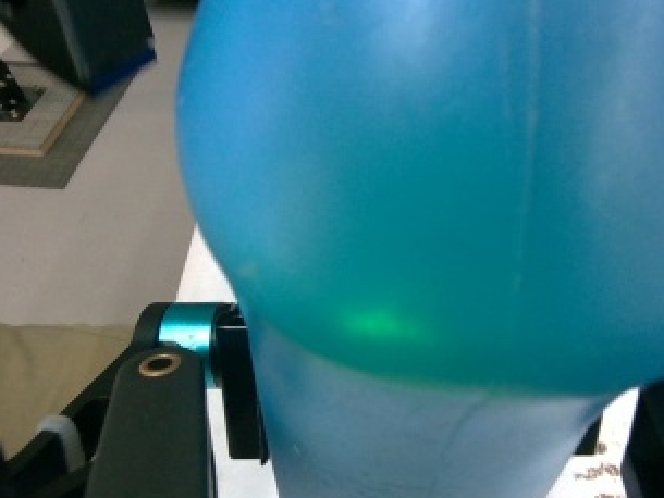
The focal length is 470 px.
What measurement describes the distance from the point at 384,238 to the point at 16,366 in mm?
440

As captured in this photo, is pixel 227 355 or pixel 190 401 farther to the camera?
pixel 227 355

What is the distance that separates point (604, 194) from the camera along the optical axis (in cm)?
4.3

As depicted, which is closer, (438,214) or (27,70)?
(438,214)

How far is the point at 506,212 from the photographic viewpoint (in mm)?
42

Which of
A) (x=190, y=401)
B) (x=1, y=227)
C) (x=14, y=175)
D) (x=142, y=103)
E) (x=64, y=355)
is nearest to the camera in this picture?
(x=190, y=401)

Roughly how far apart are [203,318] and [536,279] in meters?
0.06

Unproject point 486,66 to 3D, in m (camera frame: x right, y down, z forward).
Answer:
(0.014, -0.016, 0.041)

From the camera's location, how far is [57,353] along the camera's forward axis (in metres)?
0.41

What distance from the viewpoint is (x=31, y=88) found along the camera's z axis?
1.62 metres

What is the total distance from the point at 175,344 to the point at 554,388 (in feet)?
0.21

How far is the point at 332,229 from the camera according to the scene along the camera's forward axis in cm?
4.4

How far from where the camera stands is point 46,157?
1.41 metres

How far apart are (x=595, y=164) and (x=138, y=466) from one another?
0.06 metres

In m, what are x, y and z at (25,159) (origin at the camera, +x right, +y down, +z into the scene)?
(-0.900, -0.262, 1.407)

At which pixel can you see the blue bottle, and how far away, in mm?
(482, 194), 42 mm

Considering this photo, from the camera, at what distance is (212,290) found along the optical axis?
30.7cm

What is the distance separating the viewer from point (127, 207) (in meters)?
1.29
